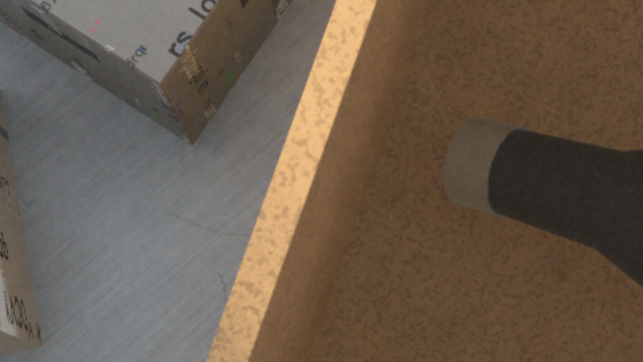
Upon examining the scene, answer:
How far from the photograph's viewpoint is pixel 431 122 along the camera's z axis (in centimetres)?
58.3

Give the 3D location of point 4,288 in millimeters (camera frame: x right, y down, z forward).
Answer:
(-98, 33, 529)

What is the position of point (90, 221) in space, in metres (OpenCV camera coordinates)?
(-0.079, 0.014, 0.583)

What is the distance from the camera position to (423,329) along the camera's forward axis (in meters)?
0.571

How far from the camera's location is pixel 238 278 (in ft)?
1.171

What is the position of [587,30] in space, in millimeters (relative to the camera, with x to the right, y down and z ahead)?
(93, -53, 587)

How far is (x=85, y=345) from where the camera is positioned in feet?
1.889

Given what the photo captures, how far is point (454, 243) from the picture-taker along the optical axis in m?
0.575

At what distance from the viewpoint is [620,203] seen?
0.498m

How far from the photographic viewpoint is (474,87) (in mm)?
584

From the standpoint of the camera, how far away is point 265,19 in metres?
0.571

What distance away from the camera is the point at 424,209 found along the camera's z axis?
578 mm
